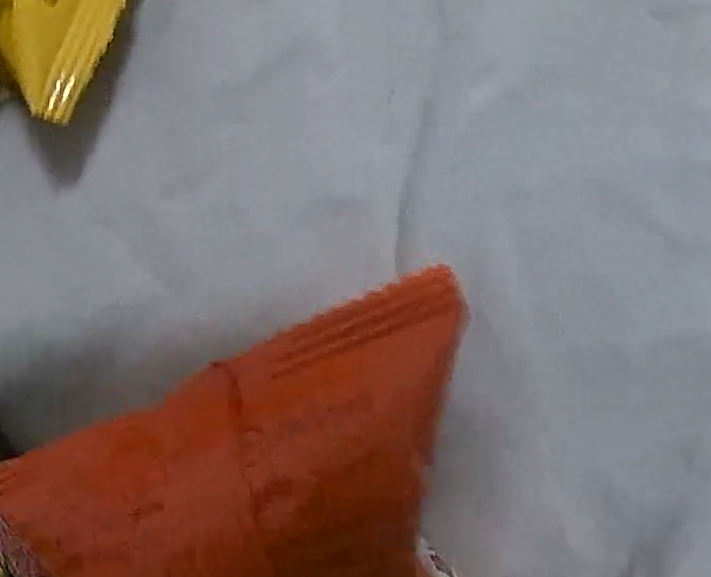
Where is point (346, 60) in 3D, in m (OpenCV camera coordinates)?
(-0.002, -0.046, 0.117)

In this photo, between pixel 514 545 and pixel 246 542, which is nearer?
pixel 246 542

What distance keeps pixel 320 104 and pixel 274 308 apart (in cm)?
4.0

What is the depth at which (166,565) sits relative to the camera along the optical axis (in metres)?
0.071

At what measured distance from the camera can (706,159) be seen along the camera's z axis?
4.19 inches

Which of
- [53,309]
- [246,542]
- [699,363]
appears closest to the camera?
[246,542]

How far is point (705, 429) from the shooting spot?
0.099 m

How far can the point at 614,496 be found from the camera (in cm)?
10.1

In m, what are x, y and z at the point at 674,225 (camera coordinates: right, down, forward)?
(0.059, -0.015, 0.105)

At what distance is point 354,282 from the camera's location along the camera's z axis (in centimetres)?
11.1

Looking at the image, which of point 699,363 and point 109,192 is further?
point 109,192

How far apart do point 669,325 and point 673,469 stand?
2.6 centimetres

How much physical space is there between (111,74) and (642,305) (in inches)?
4.67

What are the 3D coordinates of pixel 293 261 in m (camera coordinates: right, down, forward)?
(-0.011, -0.005, 0.113)

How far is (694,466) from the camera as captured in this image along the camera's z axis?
0.098 metres

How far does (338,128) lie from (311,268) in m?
0.027

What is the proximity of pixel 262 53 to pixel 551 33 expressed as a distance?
57mm

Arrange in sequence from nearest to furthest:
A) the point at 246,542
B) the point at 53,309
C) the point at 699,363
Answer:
1. the point at 246,542
2. the point at 699,363
3. the point at 53,309

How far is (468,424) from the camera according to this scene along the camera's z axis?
10.5cm

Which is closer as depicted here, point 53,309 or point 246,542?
point 246,542

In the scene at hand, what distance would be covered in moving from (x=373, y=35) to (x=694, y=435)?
0.097 m

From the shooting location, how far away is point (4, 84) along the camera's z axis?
0.133m

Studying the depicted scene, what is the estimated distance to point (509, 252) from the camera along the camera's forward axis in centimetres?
10.8
